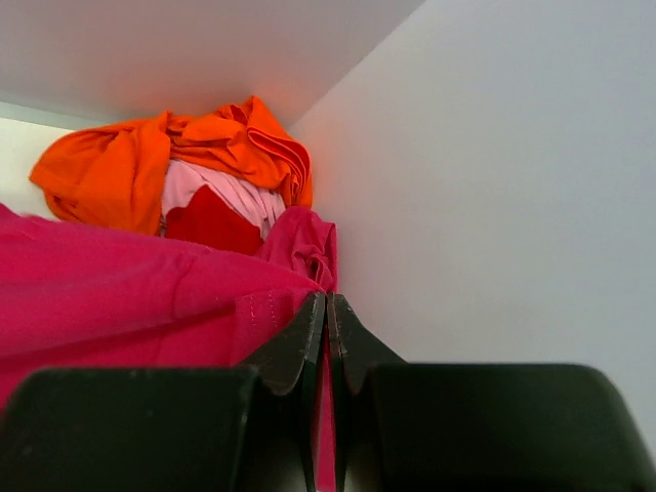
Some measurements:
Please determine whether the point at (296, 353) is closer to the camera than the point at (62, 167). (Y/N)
Y.
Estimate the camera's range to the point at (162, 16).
Approximately 392 mm.
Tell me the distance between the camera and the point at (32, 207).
It's roughly 437 mm from the lens.
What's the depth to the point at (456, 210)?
Estimated at 401 mm.
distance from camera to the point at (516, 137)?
Looks like 358 mm.
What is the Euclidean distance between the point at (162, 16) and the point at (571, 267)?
Roughly 436 mm in a straight line.
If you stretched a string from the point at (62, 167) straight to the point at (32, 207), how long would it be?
roughly 54 mm
